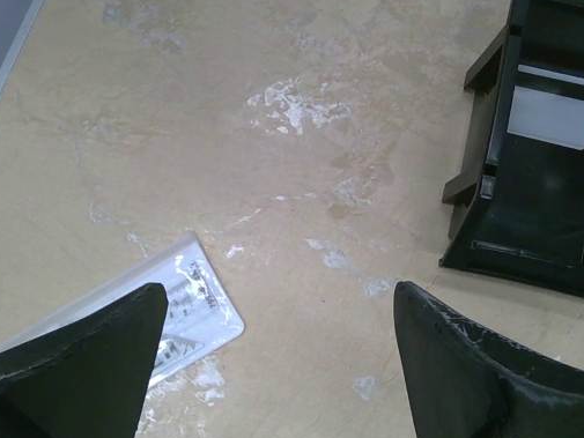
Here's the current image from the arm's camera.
Operator: How much distance separates the camera from pixel 109,193? Reply in plain English.
Robot: Somewhere near 0.340 m.
Operator: the depth at pixel 367,69? Reply in plain English.
Robot: Around 0.348 m.
Operator: Compute the depth of pixel 253,405 in camera coordinates. Reply in plain English.
Robot: Around 0.317 m.
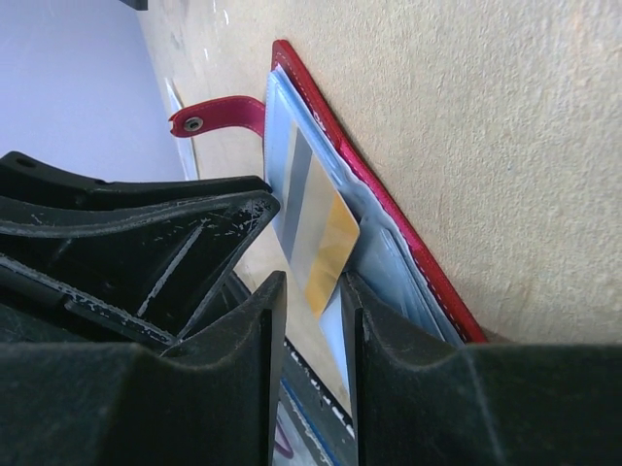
Operator: How much distance separates the camera from pixel 250,337? Reply in plain English.
Robot: Somewhere near 0.083 m.
Operator: the depth at pixel 569,161? Reply in plain English.
Robot: Around 0.065 m.
Operator: Compute the depth of pixel 467,149 in camera coordinates. Reply in plain English.
Robot: Around 0.084 m.
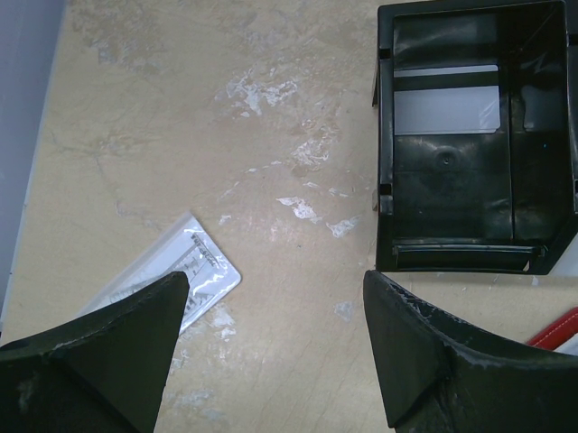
Operator: How much distance separates the camera from pixel 97,347? Reply in plain English.
Robot: Somewhere near 0.078 m.
Operator: the depth at pixel 263,268? Reply in plain English.
Robot: Around 0.313 m.
Operator: Compute the depth of pixel 183,75 in camera coordinates. Reply in plain English.
Robot: Around 0.340 m.
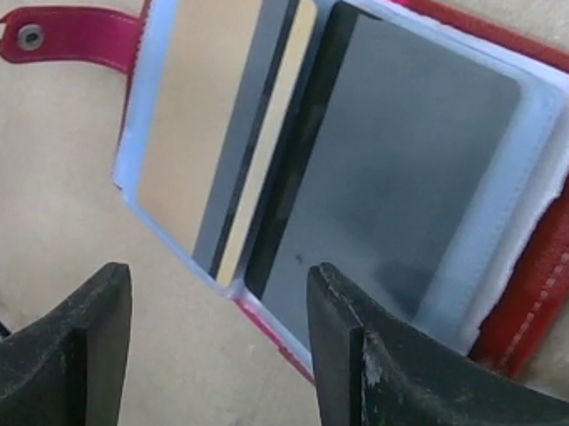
Operator: How much distance separates the camera from pixel 308,228? Reply in plain English.
Robot: Somewhere near 0.172 m.
Operator: the depth at pixel 350,241? Reply in plain English.
Robot: Around 0.163 m.
Operator: Compute the depth of pixel 439,390 in camera coordinates. Reply in plain English.
Robot: Around 0.080 m.
